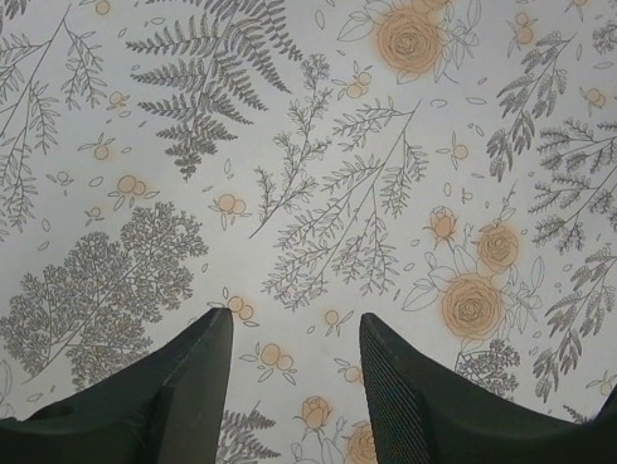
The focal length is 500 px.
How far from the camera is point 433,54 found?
1.052 feet

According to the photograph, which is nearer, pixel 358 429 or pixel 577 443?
pixel 577 443

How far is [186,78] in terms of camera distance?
30.2 centimetres

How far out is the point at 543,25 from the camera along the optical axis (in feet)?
1.086

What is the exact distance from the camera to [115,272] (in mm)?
286

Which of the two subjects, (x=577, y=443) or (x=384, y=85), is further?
(x=384, y=85)

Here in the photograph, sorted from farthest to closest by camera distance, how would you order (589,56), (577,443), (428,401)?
(589,56), (428,401), (577,443)

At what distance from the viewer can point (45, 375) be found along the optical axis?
10.88 inches

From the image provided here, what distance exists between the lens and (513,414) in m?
0.073

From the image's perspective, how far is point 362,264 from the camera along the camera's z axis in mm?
303

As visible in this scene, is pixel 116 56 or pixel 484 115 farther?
pixel 484 115

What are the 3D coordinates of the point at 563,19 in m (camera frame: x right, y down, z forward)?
(0.167, -0.138, 0.333)

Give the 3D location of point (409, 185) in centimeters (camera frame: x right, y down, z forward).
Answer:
(6.3, -2.8, 31.1)

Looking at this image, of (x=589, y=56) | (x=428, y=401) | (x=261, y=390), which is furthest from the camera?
(x=589, y=56)

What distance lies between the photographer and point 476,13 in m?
0.327

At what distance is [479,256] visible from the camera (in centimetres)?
31.2

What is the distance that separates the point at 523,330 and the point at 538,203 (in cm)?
8.2

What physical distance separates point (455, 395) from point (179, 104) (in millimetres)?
261

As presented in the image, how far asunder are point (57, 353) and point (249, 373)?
11.3cm

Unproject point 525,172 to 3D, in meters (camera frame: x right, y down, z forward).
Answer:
(0.139, -0.038, 0.320)

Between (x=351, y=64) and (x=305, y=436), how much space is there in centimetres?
22.9

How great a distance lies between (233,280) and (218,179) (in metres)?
0.061

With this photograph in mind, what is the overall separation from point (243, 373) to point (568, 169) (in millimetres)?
244
